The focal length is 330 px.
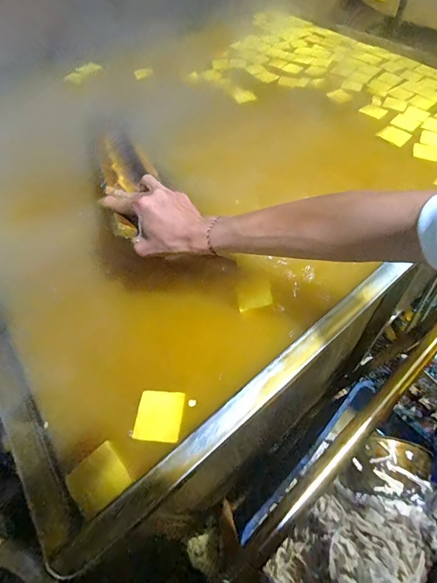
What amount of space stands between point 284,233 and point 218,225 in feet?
0.261

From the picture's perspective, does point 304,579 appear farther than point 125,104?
No

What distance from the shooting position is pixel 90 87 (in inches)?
35.92

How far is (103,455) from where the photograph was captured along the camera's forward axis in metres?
0.433

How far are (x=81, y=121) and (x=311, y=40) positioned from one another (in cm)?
78.2

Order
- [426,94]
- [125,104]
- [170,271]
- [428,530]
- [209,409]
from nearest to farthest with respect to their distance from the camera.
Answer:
1. [209,409]
2. [170,271]
3. [426,94]
4. [428,530]
5. [125,104]

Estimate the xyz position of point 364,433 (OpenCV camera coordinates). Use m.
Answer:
(0.175, 0.160, 0.414)

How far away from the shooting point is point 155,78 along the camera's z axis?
89.1cm

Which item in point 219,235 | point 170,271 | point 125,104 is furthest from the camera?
point 125,104

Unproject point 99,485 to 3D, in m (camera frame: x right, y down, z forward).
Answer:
(-0.123, 0.200, 0.414)

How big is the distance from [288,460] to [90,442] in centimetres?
67.6

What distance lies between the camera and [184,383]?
48.2 centimetres

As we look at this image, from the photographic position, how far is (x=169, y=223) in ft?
1.329

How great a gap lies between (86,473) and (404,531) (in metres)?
0.744

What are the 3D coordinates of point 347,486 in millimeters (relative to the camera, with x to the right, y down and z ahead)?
(330, 473, 911)

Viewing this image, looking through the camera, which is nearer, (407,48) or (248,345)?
(248,345)

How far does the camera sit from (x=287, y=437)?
0.993 meters

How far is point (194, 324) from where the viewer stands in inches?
20.44

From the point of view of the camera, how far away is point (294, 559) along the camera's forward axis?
87.0 cm

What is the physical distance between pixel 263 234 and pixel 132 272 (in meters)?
0.275

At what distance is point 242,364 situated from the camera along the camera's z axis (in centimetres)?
49.1

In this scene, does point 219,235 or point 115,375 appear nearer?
point 219,235

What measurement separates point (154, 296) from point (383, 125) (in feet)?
2.131
